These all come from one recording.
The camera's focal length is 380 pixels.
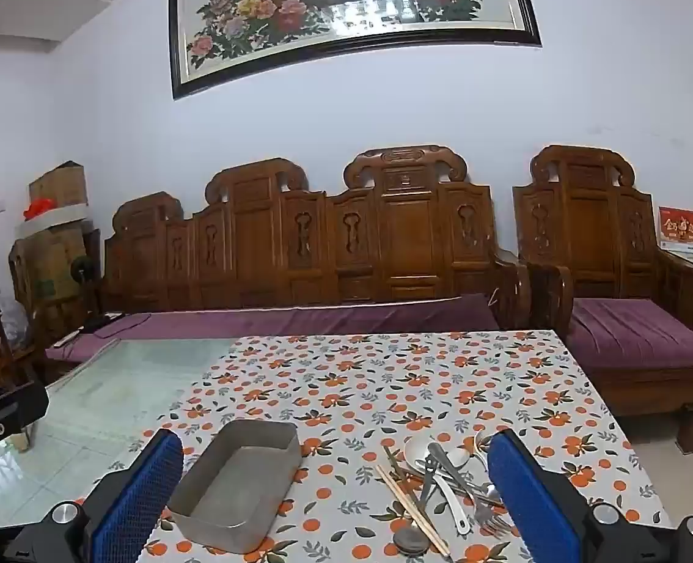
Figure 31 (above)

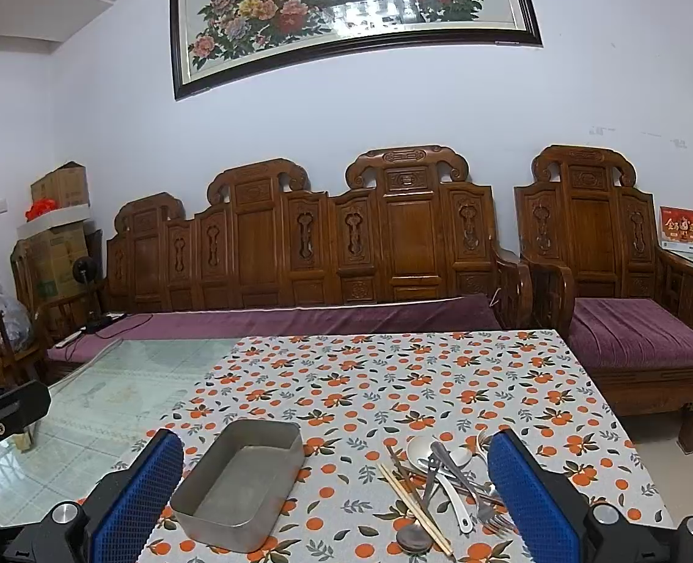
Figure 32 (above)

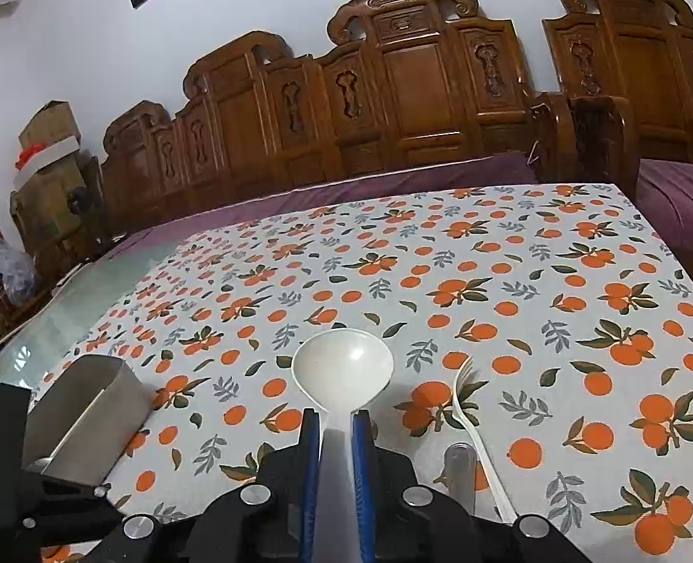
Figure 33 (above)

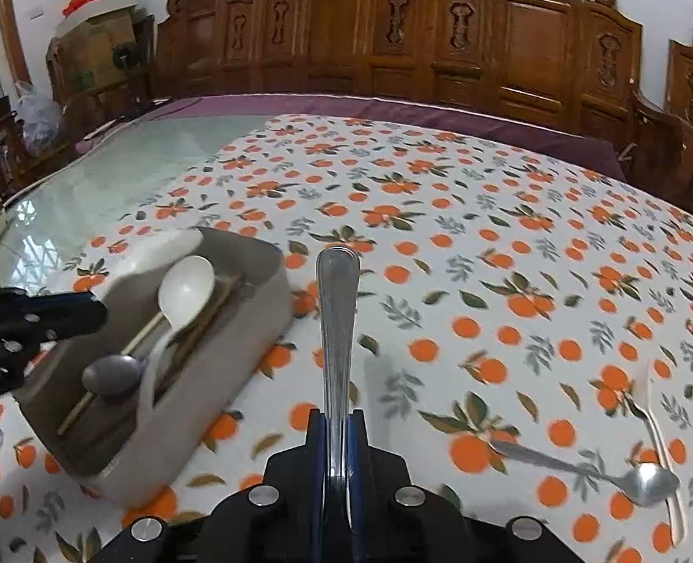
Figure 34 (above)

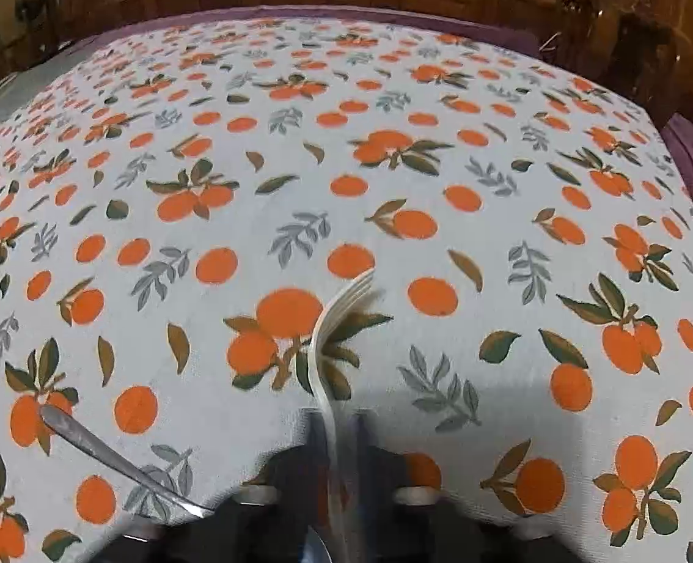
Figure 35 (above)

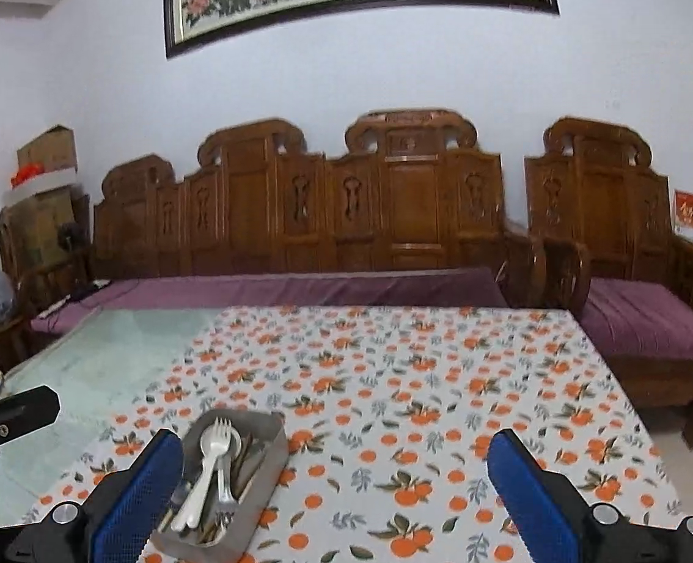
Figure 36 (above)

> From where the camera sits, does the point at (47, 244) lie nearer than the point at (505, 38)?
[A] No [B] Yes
A
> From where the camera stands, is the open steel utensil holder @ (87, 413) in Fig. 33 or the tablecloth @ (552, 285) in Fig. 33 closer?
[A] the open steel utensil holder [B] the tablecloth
A
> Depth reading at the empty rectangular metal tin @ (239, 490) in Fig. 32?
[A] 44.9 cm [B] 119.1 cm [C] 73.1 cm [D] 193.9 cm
A
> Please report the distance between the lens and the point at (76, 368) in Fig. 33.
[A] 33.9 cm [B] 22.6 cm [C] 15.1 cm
A
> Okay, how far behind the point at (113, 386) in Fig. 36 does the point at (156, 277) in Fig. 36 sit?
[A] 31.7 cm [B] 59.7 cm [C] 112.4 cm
C
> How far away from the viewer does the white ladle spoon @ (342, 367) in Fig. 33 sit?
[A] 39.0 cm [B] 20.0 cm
B
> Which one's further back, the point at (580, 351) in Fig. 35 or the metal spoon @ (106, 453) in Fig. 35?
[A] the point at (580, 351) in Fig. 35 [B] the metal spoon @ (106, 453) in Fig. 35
A
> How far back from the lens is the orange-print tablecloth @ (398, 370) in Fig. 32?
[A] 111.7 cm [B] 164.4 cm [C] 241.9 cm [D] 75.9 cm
D
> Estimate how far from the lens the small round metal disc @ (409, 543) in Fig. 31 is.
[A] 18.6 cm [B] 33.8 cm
B
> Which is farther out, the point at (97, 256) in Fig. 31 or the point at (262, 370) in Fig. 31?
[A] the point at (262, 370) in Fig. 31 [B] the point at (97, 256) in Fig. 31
B
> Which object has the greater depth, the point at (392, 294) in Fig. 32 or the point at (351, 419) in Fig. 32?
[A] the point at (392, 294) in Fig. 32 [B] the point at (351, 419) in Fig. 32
A
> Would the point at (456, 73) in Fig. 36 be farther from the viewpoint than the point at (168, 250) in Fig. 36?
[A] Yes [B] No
B
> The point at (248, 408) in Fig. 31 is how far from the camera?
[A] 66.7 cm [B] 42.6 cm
A
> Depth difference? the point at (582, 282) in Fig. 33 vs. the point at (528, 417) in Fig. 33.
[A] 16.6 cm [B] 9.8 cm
B
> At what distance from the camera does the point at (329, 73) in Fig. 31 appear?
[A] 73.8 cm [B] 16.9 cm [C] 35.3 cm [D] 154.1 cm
D
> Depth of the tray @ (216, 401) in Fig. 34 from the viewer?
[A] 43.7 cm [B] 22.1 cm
B
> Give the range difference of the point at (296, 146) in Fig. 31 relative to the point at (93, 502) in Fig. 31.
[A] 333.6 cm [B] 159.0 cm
B
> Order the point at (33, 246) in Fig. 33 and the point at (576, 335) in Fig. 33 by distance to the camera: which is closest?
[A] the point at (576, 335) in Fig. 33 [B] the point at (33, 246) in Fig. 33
A
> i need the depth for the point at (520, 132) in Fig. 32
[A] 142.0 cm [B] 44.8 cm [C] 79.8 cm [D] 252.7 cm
A
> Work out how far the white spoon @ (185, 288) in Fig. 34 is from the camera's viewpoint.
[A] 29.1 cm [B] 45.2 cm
A
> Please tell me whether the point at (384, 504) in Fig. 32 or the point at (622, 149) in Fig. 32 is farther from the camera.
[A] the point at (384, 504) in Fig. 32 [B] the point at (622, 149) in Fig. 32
B
